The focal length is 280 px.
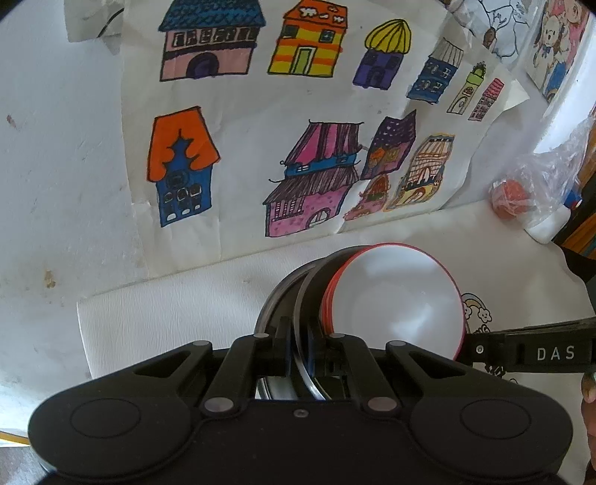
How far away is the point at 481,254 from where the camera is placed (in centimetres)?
33.6

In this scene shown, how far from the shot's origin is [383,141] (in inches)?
8.21

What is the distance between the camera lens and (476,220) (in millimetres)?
386

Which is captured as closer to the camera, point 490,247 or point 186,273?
point 186,273

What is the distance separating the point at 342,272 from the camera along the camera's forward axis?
6.17 inches

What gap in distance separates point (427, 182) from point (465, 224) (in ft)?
0.436

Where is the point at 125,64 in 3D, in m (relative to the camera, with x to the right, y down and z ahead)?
(-0.079, -0.087, 0.084)

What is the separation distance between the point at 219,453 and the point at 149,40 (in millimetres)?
149

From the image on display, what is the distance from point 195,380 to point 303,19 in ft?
0.543

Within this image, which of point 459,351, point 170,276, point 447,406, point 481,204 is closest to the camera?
point 447,406

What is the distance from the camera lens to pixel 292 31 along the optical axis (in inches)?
4.27

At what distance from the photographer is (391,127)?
0.652ft

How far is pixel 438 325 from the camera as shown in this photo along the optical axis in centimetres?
15.9

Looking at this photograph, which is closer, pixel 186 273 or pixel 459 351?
pixel 459 351

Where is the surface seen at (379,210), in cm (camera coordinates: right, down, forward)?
(8.5, -5.0, 29.1)

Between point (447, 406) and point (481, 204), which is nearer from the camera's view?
point (447, 406)

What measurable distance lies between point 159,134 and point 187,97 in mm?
25

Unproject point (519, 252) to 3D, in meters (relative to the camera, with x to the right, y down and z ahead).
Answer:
(0.378, -0.009, 0.372)

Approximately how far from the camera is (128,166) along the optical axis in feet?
0.420

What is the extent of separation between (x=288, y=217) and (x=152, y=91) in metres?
0.153

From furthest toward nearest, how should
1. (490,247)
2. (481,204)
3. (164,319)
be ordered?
(481,204) > (490,247) > (164,319)

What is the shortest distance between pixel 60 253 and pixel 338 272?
0.614ft

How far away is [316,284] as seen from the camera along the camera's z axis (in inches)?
6.24
